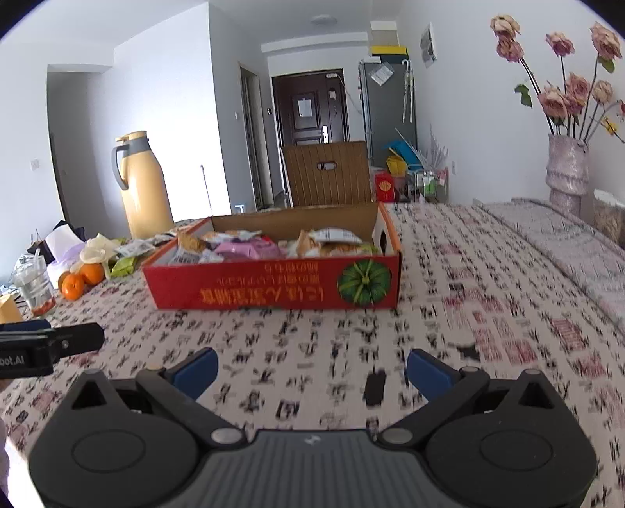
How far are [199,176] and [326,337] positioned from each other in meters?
2.954

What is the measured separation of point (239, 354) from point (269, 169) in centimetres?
418.2

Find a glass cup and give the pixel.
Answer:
(35, 287)

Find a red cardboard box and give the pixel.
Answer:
(274,283)

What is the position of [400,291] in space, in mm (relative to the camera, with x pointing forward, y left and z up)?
(360, -111, -12)

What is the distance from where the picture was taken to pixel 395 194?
2.030 metres

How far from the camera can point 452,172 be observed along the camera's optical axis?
1.785 metres

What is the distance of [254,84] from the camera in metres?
3.470

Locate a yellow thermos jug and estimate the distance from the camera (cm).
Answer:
[141, 188], 66.1 cm

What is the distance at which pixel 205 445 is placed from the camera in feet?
0.174

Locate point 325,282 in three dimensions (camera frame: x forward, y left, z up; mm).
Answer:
(316, -13, 0)

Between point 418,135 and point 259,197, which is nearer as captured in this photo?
point 418,135

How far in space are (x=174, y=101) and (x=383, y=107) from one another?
2216 millimetres

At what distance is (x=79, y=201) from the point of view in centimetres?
297.7

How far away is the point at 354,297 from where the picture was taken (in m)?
0.322

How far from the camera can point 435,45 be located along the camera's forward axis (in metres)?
1.492

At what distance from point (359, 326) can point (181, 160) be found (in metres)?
3.069

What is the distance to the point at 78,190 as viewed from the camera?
2.905 meters

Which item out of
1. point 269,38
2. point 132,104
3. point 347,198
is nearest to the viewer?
point 347,198

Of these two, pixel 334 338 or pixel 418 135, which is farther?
pixel 418 135
